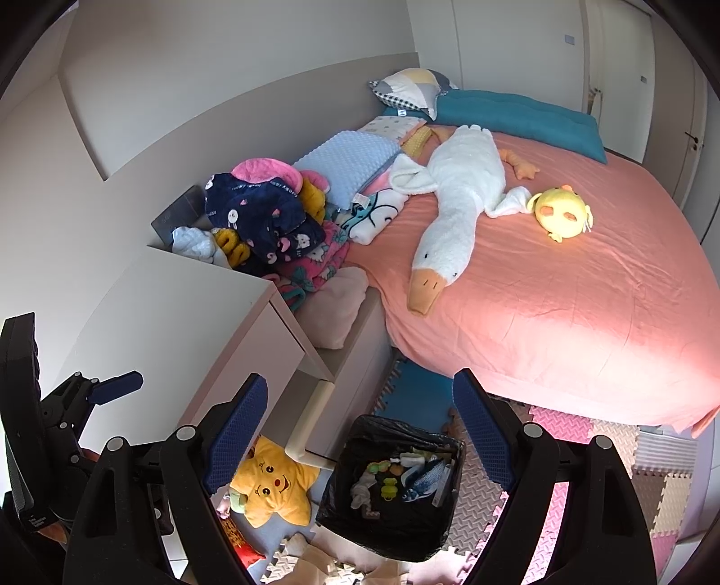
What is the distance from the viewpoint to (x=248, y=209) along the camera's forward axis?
55.4 centimetres

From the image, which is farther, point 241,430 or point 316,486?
point 316,486

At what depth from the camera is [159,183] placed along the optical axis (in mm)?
534

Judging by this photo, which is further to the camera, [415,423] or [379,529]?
[415,423]

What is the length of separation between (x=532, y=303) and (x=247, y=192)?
736mm

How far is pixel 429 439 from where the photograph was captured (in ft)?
2.295

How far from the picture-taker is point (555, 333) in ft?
1.826

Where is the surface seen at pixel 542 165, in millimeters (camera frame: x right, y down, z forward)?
(831, -621, 944)

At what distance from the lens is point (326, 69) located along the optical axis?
0.913m

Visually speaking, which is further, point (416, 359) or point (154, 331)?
point (416, 359)

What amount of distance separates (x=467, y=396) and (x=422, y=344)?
2.385ft

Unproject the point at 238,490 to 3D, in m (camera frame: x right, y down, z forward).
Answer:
(-0.400, 0.622, 0.693)

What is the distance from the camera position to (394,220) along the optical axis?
81.8 cm

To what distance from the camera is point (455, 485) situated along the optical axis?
564 millimetres

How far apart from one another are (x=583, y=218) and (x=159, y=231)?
1.207 metres

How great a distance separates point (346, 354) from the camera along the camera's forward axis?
2.126 feet

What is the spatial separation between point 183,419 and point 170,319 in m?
0.172
